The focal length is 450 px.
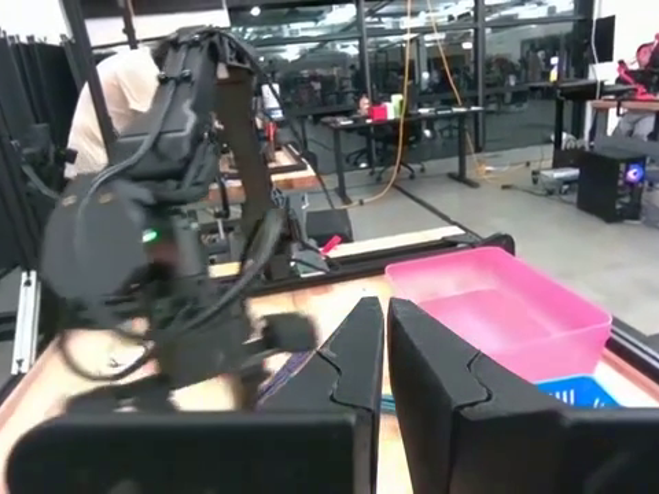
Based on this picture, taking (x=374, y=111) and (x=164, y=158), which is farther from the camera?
(x=374, y=111)

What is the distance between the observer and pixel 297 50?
4.550 metres

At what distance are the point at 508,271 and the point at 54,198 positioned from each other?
0.682 metres

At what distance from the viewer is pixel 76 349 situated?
66.2cm

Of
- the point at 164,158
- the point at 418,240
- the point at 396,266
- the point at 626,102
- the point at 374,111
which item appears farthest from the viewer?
the point at 374,111

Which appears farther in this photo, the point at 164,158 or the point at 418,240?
the point at 418,240

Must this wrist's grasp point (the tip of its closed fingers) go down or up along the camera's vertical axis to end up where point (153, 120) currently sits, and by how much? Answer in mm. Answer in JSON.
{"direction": "up", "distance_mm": 116}

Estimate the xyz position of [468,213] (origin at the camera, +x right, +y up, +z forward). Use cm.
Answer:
(118.2, 28.6, 374.1)

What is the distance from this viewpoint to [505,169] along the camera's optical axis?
15.977 ft

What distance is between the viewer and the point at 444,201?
4166mm

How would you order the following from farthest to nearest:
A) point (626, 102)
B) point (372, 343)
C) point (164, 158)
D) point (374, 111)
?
point (374, 111) > point (626, 102) > point (164, 158) > point (372, 343)

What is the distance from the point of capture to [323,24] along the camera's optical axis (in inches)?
176.95

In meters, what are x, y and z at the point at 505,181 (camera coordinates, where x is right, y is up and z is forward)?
(1.799, 0.665, 4.475)

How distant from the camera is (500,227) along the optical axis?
338.1 centimetres

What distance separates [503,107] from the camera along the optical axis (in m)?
4.787

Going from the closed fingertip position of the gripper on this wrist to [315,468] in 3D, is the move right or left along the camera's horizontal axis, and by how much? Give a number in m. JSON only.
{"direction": "left", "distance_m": 0.016}

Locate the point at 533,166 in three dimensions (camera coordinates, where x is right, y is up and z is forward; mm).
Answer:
(2201, 867, 4718)

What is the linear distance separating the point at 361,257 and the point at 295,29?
4291mm

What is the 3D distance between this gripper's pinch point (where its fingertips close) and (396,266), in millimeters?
560

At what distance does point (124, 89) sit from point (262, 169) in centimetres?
133.7

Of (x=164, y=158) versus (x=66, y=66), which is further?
(x=66, y=66)

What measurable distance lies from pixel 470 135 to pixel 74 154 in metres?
4.107

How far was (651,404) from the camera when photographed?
431 millimetres

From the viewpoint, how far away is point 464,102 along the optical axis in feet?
15.803

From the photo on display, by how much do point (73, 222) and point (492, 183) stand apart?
466.1cm

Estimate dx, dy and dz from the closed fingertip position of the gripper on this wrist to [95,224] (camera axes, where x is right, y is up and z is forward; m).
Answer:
(-0.153, 0.031, 0.161)

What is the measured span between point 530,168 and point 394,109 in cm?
170.5
